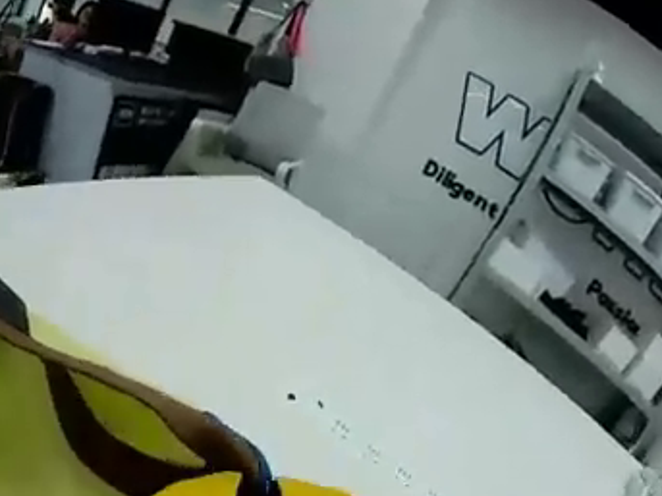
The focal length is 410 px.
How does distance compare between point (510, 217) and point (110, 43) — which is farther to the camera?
point (110, 43)

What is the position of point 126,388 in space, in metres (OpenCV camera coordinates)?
(-0.069, 0.048, 0.121)

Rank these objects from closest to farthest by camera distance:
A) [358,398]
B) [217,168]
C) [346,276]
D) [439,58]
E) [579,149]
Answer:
[358,398]
[346,276]
[579,149]
[217,168]
[439,58]

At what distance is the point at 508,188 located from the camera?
2.318 meters

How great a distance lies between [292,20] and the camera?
2.227 m

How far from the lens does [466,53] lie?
7.421 feet

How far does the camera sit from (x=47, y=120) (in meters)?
1.852

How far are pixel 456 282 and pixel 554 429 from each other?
1.911 meters

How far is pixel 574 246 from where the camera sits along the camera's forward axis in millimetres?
2192

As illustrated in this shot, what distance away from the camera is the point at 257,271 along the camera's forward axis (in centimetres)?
58.0

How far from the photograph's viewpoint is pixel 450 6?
7.305 feet

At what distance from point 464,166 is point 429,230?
0.458 m

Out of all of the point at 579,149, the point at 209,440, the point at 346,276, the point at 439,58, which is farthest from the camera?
the point at 439,58

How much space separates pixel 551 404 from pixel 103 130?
2.085m

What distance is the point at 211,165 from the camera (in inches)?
80.39

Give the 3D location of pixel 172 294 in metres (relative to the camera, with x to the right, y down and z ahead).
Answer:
(-0.178, 0.051, 0.433)

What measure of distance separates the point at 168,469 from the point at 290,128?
2191 millimetres

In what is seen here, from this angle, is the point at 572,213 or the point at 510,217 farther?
the point at 572,213

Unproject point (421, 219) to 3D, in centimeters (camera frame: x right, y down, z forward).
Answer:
(57.5, -18.6, 252.6)

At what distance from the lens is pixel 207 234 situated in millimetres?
609

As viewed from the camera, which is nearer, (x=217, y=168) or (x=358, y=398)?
(x=358, y=398)

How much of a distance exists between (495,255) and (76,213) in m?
1.780

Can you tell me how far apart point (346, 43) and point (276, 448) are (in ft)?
7.973
